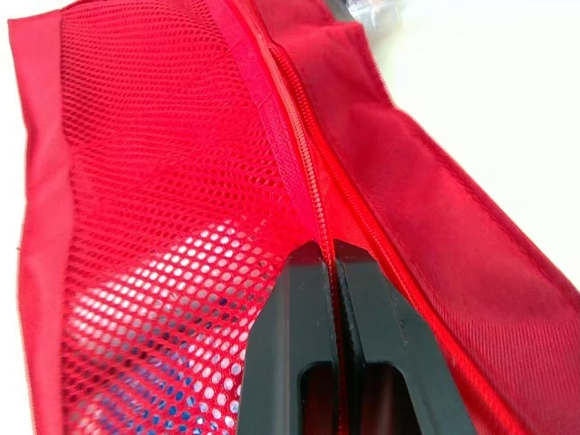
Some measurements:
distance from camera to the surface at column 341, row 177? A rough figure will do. 12 cm from the camera.
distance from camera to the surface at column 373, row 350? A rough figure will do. 6 cm from the camera.
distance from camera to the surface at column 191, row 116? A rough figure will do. 15 cm from the camera.
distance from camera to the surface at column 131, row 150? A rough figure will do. 15 cm from the camera.
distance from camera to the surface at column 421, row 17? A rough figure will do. 15 cm from the camera.
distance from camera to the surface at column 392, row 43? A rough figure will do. 15 cm from the camera.
